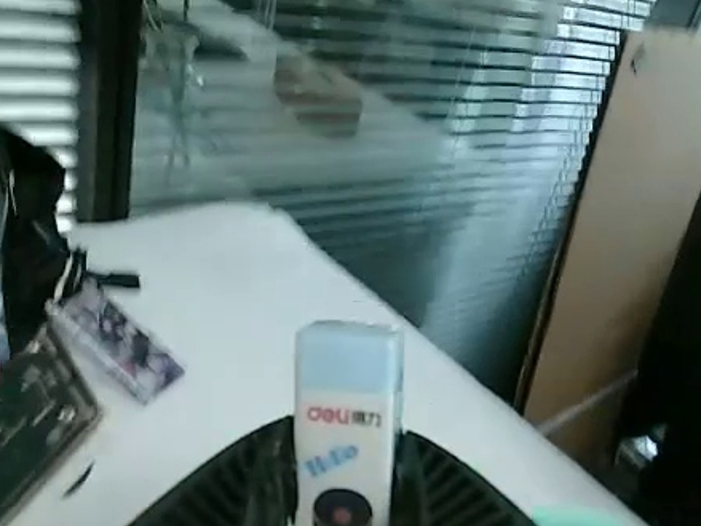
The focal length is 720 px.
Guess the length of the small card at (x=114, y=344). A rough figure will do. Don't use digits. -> Nine centimetres.
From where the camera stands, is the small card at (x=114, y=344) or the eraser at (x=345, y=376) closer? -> The eraser.
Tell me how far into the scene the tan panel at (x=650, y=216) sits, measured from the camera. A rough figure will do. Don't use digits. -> One hundred twenty-one centimetres.
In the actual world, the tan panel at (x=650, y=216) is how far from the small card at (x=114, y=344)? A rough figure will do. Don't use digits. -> Ninety-seven centimetres.
